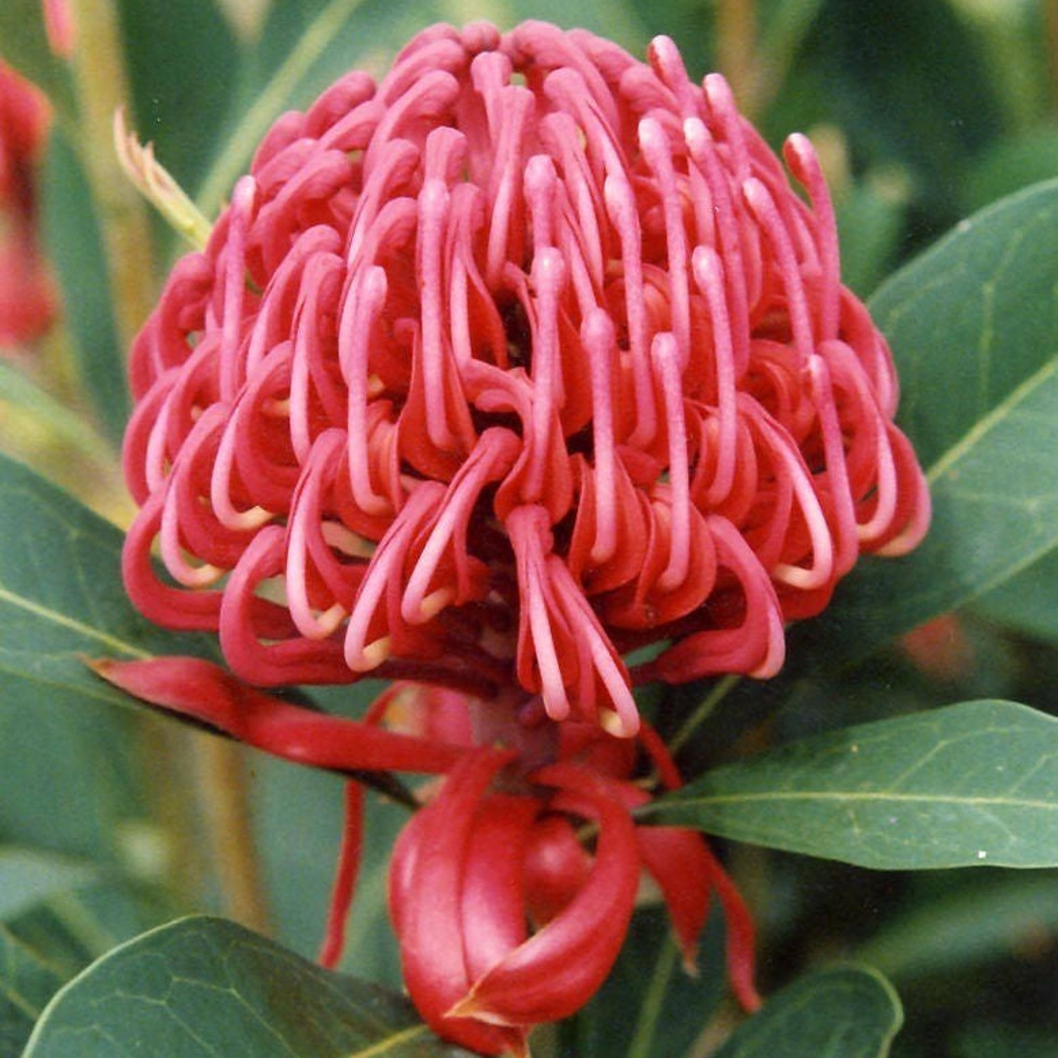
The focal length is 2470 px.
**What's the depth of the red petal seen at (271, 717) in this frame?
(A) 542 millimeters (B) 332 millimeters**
(B)

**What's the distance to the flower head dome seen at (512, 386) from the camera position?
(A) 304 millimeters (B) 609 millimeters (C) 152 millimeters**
(A)

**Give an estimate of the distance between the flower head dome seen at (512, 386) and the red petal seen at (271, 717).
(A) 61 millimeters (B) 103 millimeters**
(A)

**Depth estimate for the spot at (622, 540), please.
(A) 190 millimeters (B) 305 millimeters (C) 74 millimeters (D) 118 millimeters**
(B)

